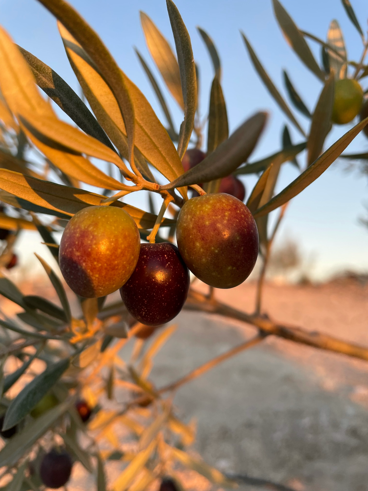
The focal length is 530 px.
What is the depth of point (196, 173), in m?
0.123
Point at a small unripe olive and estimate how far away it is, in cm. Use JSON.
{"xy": [346, 100], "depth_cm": 20.6}
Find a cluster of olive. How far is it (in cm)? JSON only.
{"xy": [162, 263], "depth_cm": 14.0}
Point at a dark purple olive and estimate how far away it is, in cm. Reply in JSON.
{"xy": [156, 284], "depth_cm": 13.9}
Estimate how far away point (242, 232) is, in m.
0.132
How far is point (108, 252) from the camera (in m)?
0.129
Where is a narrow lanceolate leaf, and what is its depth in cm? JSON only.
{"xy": [112, 115], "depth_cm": 13.8}
